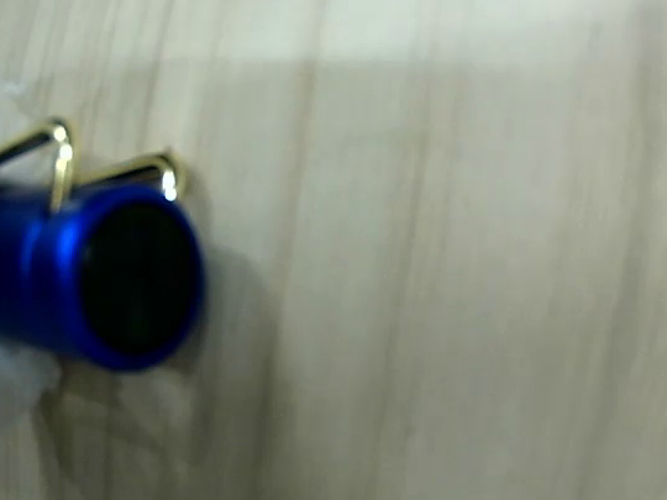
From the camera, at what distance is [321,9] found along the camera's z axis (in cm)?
5.0

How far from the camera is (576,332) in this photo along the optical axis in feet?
0.131

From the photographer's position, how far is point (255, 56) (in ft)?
0.174

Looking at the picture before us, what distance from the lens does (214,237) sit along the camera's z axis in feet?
0.182

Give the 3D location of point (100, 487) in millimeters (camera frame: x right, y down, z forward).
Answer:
(-23, 23, 66)

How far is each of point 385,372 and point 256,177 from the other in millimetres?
17

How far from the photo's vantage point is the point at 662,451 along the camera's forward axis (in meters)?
0.037

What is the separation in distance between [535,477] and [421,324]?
0.47 inches

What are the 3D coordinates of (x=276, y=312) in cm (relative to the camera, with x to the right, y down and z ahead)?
(-0.4, 0.4, 5.2)

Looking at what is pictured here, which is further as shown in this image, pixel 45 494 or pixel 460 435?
pixel 45 494

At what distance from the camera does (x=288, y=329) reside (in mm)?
51

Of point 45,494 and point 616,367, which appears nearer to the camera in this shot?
point 616,367

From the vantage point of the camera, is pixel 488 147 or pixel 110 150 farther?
pixel 110 150

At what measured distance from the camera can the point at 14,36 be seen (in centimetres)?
7.7

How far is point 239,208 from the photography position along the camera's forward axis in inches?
2.12

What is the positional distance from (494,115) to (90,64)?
4.2 cm

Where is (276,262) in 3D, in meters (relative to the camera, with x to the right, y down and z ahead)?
(-0.004, 0.001, 0.052)

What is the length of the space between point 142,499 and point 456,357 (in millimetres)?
35

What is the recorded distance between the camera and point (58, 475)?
0.230 feet

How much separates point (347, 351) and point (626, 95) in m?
0.024
